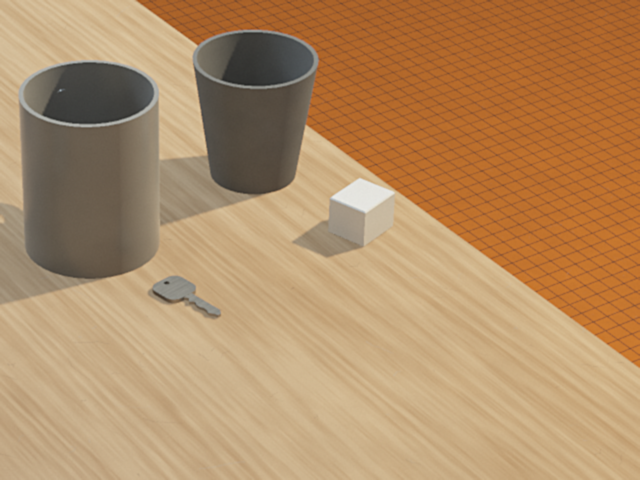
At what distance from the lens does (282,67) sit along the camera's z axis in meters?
1.59

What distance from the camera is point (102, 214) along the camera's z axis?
1.46m

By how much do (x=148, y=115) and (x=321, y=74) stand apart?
2.31 meters

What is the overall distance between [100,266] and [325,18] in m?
2.48

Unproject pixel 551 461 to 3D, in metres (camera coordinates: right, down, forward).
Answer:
(0.137, 0.131, 1.331)

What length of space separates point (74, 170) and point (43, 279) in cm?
8.5

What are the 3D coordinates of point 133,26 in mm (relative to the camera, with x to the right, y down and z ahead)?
(-148, -170, 1791)

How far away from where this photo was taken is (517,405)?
1.38 meters

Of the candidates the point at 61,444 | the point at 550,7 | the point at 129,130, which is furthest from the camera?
the point at 550,7

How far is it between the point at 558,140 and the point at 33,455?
2341 millimetres

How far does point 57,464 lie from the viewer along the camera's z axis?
1313mm

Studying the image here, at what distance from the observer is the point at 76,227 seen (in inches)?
57.47

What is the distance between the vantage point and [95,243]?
1.47 metres

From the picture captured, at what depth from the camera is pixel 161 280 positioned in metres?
1.48

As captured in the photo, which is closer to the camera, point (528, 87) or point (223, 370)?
point (223, 370)

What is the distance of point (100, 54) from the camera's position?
1749 mm

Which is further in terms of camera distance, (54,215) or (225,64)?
(225,64)
